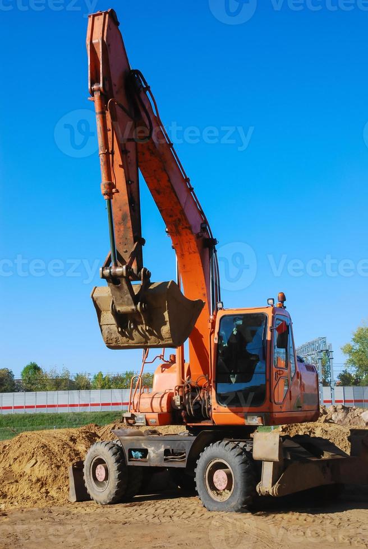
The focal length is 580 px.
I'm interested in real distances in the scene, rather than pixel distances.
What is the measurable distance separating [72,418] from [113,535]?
93.0ft

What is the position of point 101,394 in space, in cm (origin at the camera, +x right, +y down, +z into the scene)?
(-549, 801, 3881)

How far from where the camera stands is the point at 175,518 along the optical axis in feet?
29.1

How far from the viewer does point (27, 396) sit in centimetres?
3938

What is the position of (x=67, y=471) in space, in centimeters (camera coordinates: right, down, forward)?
(-270, 457, 1341)

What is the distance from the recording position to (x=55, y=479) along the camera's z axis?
13125 millimetres

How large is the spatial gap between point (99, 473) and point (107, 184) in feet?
18.1

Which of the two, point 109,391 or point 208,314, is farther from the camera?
point 109,391

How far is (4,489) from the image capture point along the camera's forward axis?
12.9 metres

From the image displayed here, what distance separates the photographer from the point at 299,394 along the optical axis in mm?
10250

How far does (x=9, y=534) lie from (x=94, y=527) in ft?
3.92

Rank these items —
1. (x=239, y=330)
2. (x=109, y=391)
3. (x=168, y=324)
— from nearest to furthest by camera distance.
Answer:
(x=168, y=324) < (x=239, y=330) < (x=109, y=391)

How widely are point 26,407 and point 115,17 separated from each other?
33867mm

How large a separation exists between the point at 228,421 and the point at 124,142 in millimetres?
4834

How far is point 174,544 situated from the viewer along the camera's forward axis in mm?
7441

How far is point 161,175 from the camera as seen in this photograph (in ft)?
34.2

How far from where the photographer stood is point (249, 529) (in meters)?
7.95

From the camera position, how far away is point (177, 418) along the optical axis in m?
10.5

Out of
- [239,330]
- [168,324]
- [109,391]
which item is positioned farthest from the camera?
[109,391]

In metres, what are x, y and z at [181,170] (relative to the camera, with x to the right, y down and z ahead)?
(-0.05, -1.96, 10.92)

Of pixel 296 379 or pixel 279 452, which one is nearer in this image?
pixel 279 452

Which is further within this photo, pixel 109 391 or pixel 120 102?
pixel 109 391

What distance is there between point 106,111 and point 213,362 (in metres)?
4.42
